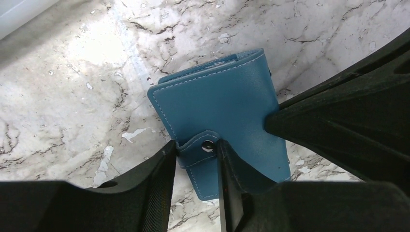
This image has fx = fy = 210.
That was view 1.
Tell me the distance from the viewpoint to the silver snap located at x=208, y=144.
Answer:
About 0.141 meters from the camera.
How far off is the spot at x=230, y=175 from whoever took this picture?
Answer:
Roughly 0.085 meters from the viewpoint.
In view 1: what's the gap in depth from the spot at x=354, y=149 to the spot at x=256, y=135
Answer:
It's 0.030 meters deeper.
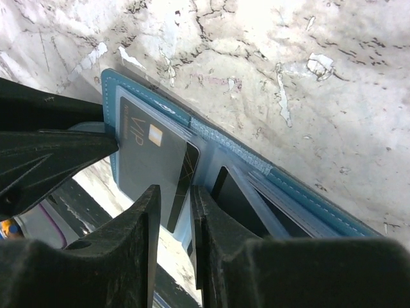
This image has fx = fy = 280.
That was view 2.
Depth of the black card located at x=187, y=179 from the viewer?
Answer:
Looks like 0.145 meters.
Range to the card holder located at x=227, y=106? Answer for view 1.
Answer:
The depth is 0.132 meters.
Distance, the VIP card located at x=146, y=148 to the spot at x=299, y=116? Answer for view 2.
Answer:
That's roughly 0.084 meters.
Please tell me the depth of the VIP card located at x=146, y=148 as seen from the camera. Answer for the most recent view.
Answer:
Close to 0.152 meters.
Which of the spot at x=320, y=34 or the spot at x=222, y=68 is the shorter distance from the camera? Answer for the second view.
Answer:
Looks like the spot at x=320, y=34.
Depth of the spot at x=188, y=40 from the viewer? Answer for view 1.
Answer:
Close to 0.145 meters.
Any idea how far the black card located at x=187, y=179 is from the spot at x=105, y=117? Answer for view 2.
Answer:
Roughly 0.064 meters in a straight line.
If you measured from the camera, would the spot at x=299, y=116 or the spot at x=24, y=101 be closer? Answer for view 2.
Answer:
The spot at x=299, y=116 is nearer.
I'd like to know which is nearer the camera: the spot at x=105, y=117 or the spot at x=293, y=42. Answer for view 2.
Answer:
It's the spot at x=293, y=42.
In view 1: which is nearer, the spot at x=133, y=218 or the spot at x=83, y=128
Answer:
The spot at x=133, y=218, I think.
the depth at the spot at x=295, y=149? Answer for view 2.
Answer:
Roughly 0.110 meters.
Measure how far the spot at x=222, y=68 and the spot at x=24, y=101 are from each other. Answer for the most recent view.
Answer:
Close to 0.113 meters.
